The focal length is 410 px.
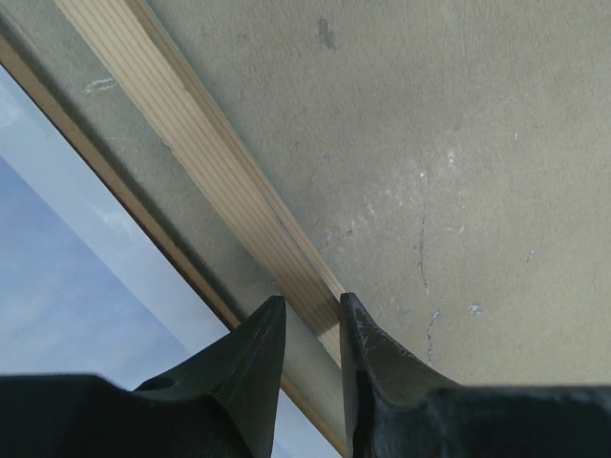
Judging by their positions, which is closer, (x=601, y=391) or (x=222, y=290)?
(x=601, y=391)

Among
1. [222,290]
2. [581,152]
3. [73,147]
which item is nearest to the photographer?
[73,147]

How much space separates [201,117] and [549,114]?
0.469ft

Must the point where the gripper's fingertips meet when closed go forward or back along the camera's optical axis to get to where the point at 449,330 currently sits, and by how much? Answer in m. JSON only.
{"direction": "forward", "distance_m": 0.041}

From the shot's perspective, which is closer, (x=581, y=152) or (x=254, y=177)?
(x=254, y=177)

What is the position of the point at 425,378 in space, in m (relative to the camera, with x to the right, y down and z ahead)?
(0.022, 0.028, 0.074)

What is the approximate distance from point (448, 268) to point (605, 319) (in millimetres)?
112

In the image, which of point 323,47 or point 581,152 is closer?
point 323,47

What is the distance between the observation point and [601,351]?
21.9cm

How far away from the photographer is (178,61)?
0.13 meters

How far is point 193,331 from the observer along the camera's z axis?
6.13 inches

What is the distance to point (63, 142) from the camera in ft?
0.42

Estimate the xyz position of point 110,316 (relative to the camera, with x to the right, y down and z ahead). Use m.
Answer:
(-0.068, 0.031, 0.148)

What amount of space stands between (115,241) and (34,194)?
1.06 inches

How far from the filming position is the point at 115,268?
0.14 meters

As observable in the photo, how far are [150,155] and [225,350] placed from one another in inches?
2.98

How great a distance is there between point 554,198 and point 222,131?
0.15 meters

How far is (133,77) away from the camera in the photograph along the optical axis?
123 mm

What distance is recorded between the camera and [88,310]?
0.480ft

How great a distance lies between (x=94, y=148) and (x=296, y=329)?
3.85 inches

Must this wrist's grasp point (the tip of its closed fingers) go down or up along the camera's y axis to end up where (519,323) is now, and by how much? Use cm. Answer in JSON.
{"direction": "down", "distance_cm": 2.2}

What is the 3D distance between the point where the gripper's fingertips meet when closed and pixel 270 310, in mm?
28

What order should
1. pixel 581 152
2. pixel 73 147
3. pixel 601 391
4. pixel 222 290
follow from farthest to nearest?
1. pixel 581 152
2. pixel 222 290
3. pixel 73 147
4. pixel 601 391

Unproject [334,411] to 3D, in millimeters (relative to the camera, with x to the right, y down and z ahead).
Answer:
(14, 83, 185)

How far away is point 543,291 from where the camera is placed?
0.20 meters

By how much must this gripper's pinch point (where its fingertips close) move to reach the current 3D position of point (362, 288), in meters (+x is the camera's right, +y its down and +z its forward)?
(0.021, -0.001, 0.024)

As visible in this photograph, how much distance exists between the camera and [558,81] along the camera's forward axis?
0.17 meters
